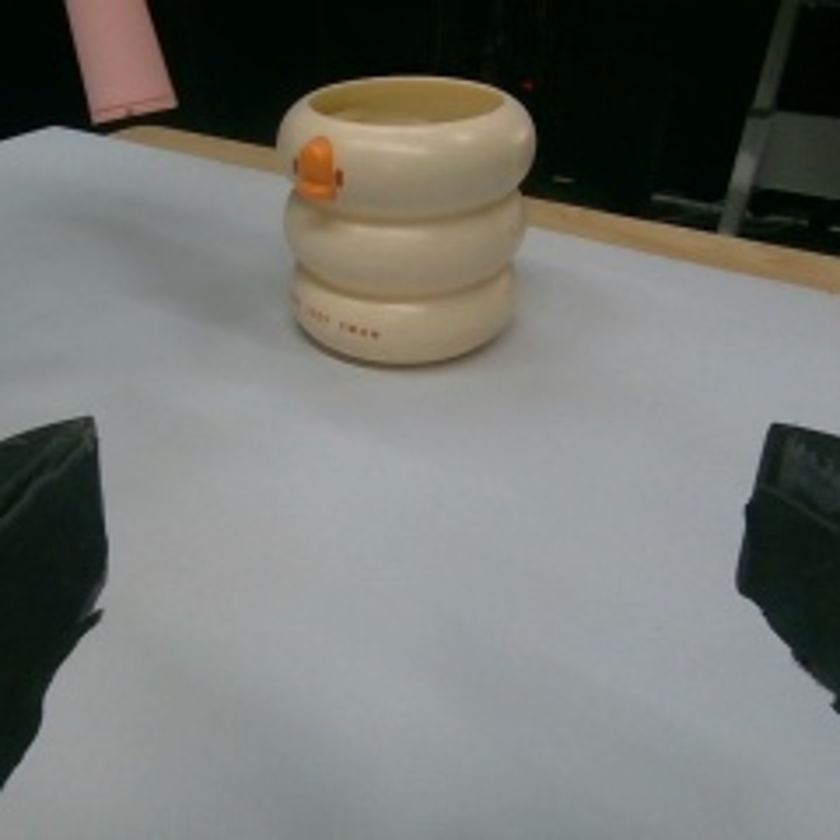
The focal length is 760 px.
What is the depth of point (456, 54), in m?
1.729
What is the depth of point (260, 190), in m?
0.511
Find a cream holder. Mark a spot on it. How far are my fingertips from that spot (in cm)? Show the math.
Where the fingertips would meet: pixel (405, 462), depth ~ 11.2 cm
Cream holder: pixel (404, 148), depth ~ 27.0 cm
Ahead = object depth - fingertip depth = 27.0 - 11.2 = 15.8 cm
Right of the fingertips ~ 1.2 cm
Down from the fingertips ~ -10.2 cm
Distance = sqrt(ahead**2 + right**2 + down**2) = sqrt(15.8**2 + 1.2**2 + (-10.2)**2) = 18.8 cm
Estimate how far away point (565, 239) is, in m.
0.435
